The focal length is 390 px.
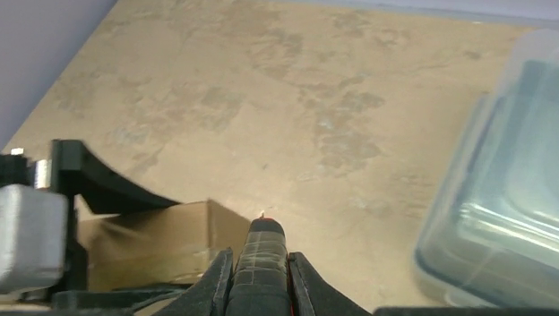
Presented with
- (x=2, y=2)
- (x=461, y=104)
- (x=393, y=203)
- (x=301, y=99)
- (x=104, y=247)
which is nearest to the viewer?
(x=104, y=247)

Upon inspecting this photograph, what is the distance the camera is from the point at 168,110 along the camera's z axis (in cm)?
63.9

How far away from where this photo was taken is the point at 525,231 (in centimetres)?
23.5

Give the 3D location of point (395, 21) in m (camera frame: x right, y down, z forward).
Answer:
(0.186, -0.218, 0.643)

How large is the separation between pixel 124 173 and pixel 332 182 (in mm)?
318

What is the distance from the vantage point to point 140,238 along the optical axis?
0.30 meters

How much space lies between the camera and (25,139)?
673 mm

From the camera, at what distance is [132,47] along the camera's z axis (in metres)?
0.74

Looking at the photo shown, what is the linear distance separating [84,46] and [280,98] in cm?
44.2

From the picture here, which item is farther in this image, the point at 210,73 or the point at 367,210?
the point at 210,73

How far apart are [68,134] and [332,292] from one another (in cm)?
67.9

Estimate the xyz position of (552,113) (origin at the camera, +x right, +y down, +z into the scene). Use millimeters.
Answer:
(188, -31, 274)

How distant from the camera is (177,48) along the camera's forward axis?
2.344 ft

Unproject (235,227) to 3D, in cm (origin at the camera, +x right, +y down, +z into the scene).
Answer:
(-3.7, 5.8, 32.1)

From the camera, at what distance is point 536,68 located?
0.978 ft

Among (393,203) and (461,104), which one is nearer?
(393,203)

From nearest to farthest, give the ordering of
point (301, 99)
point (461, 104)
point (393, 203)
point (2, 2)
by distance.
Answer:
point (393, 203) < point (461, 104) < point (301, 99) < point (2, 2)

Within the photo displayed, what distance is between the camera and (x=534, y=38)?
12.42 inches

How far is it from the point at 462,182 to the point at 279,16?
20.50 inches

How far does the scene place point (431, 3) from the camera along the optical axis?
654 millimetres

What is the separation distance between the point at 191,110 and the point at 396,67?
0.32 metres

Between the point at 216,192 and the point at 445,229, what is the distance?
33.3cm

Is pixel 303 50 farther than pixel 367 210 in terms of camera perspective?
Yes
